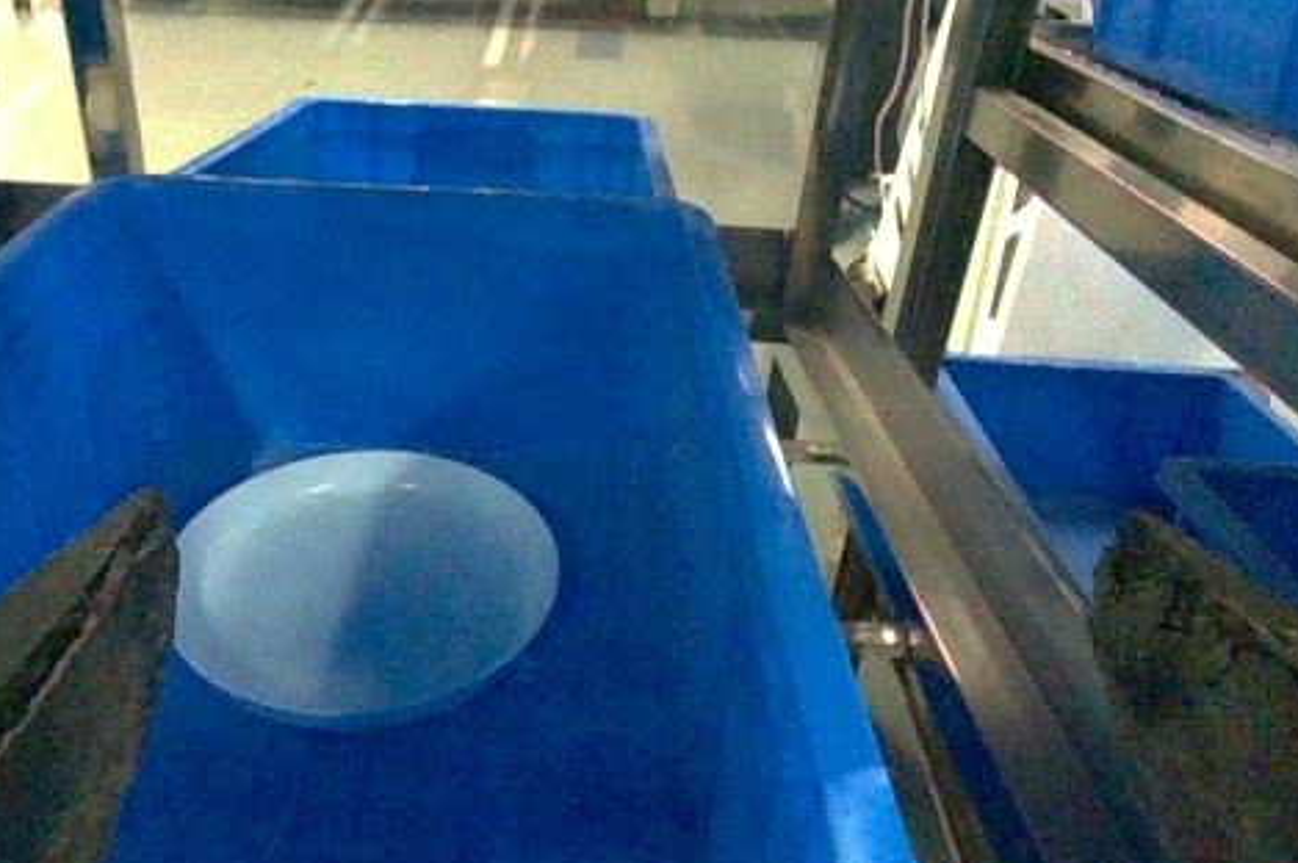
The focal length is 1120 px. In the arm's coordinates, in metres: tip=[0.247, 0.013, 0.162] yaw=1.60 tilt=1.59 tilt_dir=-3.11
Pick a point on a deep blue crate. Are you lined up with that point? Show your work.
Deep blue crate: pixel (737, 430)
Where the gripper would land if it went straight down: below the picture
Gap right in the picture ≈ 0.063 m
Gap up in the picture ≈ 0.238 m
Picture right, in the arm's axes = (cos(yaw), sin(yaw)) = (cos(1.60), sin(1.60)) = (-0.029, 1.000)
Picture up, in the arm's axes = (-sin(yaw), cos(yaw)) = (-1.000, -0.029)
Move = gap right × picture right + gap up × picture up = 0.063 × (-0.029, 1.000) + 0.238 × (-1.000, -0.029) = (-0.240, 0.056) m
New position = tip + move = (0.247, 0.013) + (-0.240, 0.056) = (0.007, 0.069) m
Length of the move = √((-0.240)² + 0.056²) = 0.246 m
Lined up (within 0.02 m)? 0.246 ≥ 0.02, so no
